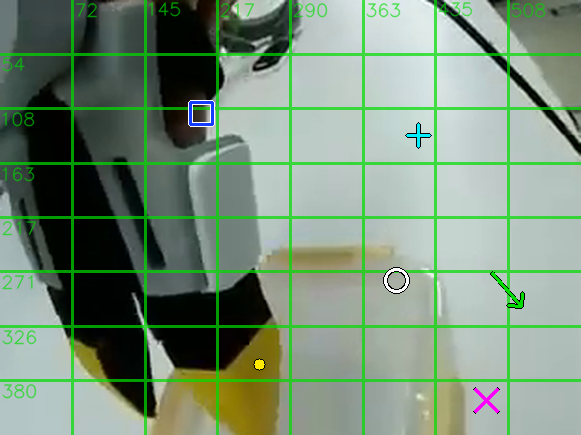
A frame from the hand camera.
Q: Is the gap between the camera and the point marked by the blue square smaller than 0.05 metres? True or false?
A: false
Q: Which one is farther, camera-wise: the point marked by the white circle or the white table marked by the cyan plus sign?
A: That's the white table marked by the cyan plus sign.
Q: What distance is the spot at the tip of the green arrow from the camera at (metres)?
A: It's about 0.196 metres away.
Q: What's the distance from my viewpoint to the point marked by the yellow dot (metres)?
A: 0.106 metres or so.
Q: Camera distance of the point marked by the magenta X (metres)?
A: It's about 0.168 metres away.
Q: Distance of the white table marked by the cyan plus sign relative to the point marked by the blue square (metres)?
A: Around 0.297 metres.
